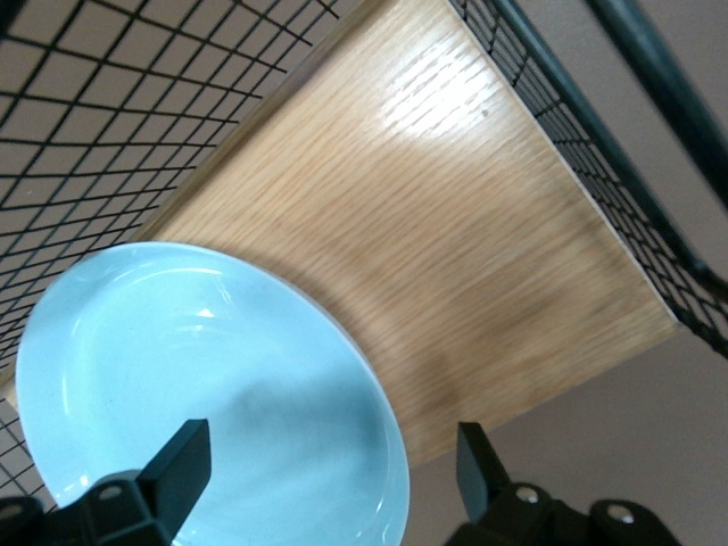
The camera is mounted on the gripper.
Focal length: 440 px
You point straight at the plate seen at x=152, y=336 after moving 8.4 cm to the left and 2.9 cm up.
